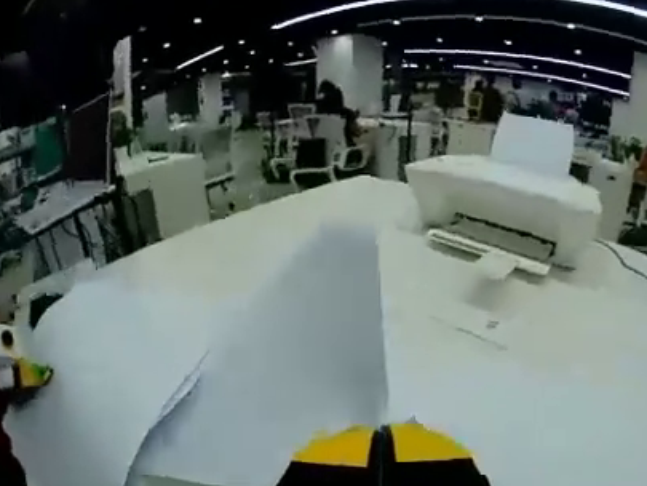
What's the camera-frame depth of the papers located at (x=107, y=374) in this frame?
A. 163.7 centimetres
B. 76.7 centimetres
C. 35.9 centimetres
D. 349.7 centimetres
C

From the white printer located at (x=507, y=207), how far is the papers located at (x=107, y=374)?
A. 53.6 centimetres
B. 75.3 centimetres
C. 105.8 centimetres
B

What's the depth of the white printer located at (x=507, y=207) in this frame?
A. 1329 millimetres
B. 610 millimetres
B

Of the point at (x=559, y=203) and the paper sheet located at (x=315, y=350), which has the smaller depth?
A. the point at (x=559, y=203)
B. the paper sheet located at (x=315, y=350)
B

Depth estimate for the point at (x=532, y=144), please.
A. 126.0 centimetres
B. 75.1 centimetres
B

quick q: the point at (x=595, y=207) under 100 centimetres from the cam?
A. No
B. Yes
B

